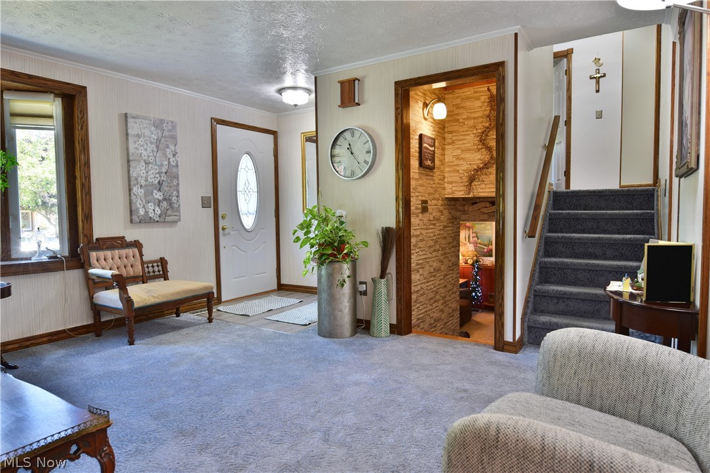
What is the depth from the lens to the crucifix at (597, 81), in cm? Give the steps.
Edge pixels: (603, 72), (595, 92)
Actual span across the view ≈ 31.0 cm
Span in pixels = sqrt((603 - 595)^2 + (92 - 72)^2) = 22 px
Focal length ≈ 410 px
Distance = focal length * actual span / span in pixels = 410 * 31.0 / 22 = 577.7 cm
